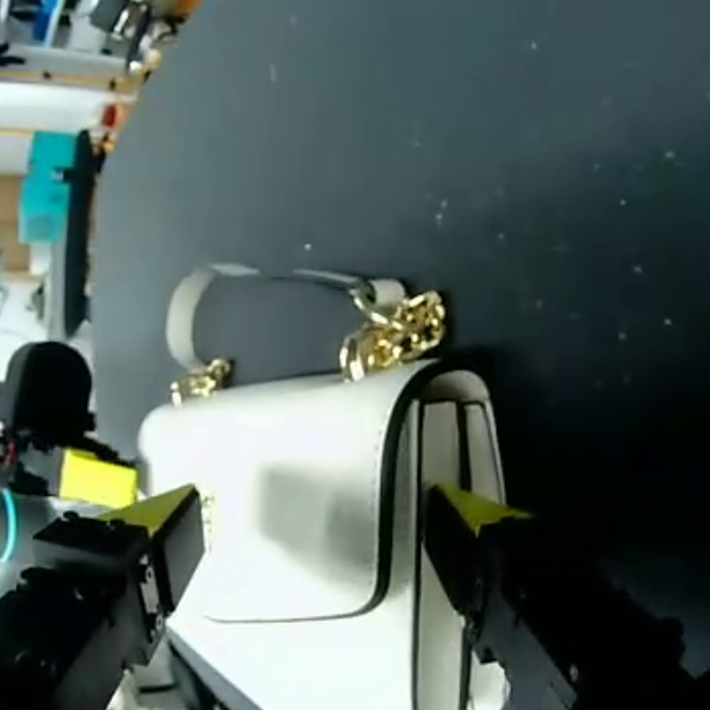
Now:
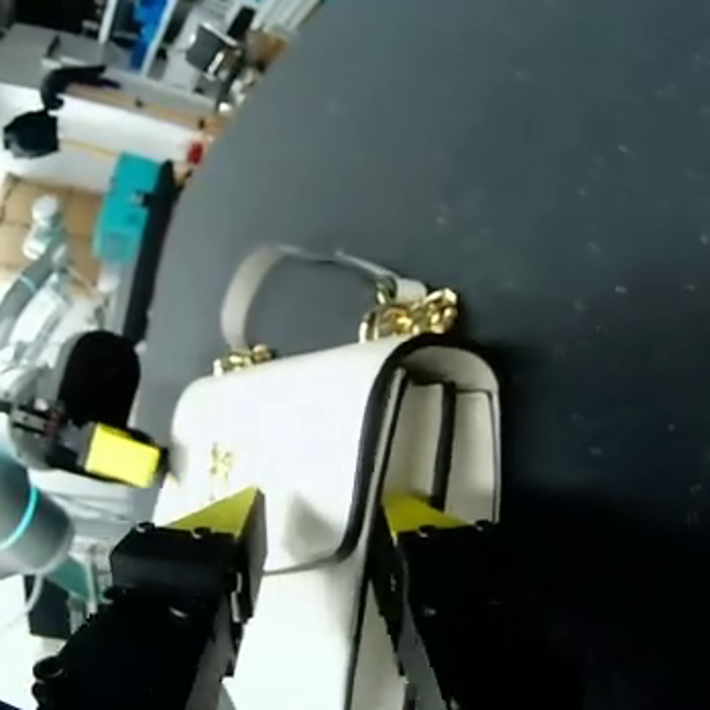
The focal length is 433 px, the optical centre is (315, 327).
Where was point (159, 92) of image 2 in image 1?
[66, 59]
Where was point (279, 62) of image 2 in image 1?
[192, 16]
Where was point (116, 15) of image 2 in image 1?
out of view
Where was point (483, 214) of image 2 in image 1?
[492, 212]
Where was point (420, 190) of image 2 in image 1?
[403, 174]
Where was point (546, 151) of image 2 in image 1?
[568, 141]
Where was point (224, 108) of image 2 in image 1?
[135, 67]
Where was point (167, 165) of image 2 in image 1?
[83, 134]
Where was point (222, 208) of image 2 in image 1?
[151, 184]
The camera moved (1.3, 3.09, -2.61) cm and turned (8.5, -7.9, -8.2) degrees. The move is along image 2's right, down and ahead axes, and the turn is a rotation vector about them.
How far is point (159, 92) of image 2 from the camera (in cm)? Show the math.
Same point in image 1: (66, 59)
Lens distortion: too large to triangulate
Depth by eye ≈ 303.2 cm
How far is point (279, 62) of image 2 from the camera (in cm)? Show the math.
Same point in image 1: (192, 16)
Lens distortion: too large to triangulate
Depth by eye ≈ 41.9 cm
